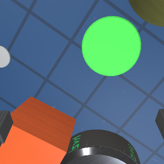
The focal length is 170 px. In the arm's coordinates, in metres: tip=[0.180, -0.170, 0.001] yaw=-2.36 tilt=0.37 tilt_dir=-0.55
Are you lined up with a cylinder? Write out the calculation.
Cylinder: at (111, 46)
Going straight down, the gripper lands at: (89, 90)
Gap right in the image: about 0.017 m
Gap up in the image: about 0.042 m
Image right, in the arm's axes = (cos(yaw), sin(yaw)) = (cos(-2.36), sin(-2.36)) = (-0.710, -0.704)
Image up, in the arm's axes = (-sin(yaw), cos(yaw)) = (0.704, -0.710)
Move = gap right * image right + gap up * image up = 0.017 * (-0.710, -0.704) + 0.042 * (0.704, -0.710) = (0.017, -0.042) m
Goal = tip + move = (0.180, -0.170) + (0.017, -0.042) = (0.197, -0.212) m
Length of the move = sqrt(0.017^2 + (-0.042)^2) = 0.045 m
Lined up (within 0.02 m)? 0.045 >= 0.02, so no
